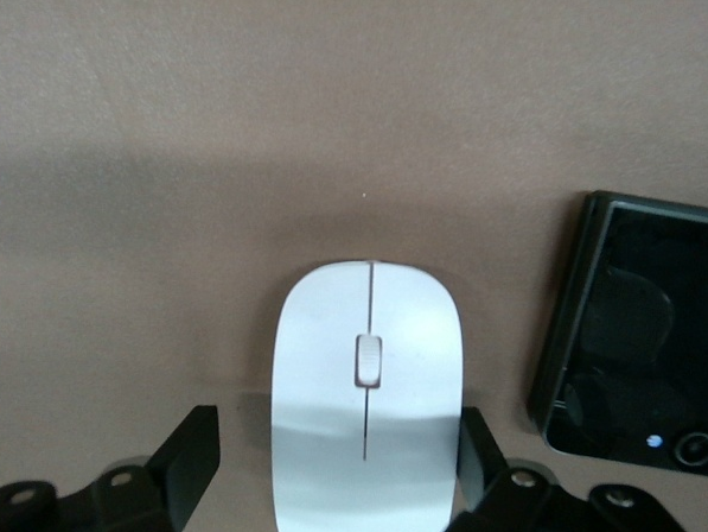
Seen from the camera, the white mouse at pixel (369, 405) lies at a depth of 129 millimeters.
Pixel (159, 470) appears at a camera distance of 118 millimeters.
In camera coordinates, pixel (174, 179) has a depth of 143 millimeters.
